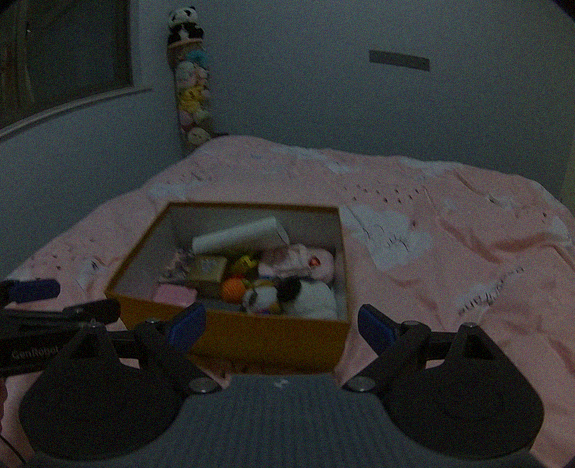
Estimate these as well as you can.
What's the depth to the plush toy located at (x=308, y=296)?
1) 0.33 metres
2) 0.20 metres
1) 0.33 metres
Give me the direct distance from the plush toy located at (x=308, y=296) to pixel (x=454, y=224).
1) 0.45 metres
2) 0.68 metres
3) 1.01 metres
1) 0.45 metres
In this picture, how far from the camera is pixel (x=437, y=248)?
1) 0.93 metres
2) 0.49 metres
2) 0.49 metres
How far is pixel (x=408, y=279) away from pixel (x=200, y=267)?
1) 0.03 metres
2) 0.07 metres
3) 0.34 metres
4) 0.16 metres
3) 0.34 metres
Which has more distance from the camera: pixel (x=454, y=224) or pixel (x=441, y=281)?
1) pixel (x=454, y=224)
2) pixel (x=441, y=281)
1) pixel (x=454, y=224)
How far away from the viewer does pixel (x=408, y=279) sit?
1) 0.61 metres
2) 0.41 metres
2) 0.41 metres
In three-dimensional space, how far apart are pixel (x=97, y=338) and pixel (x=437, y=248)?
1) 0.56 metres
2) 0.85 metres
1) 0.56 metres
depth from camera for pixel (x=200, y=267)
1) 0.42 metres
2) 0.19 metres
1) 0.42 metres
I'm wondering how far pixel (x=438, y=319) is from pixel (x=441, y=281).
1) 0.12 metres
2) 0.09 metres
2) 0.09 metres
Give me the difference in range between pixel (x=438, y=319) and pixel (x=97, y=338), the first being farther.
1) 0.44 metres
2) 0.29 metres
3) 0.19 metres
2) 0.29 metres
